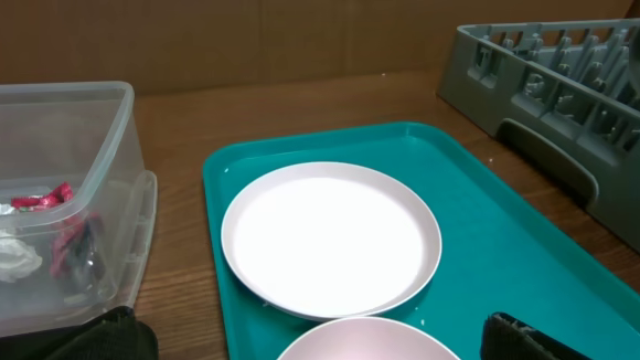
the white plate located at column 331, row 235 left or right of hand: Right.
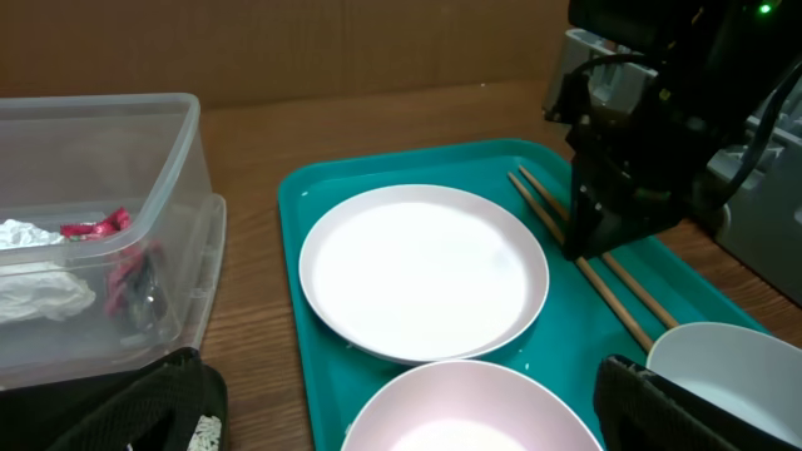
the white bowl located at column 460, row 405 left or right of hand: Right.
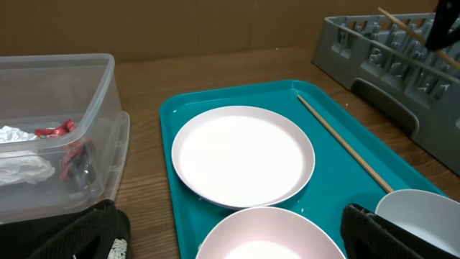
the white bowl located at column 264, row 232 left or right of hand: Right.
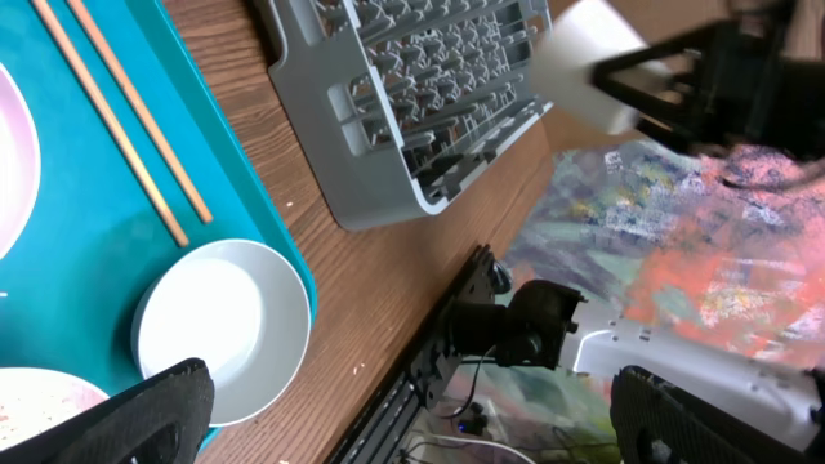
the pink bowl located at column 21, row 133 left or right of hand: Left.
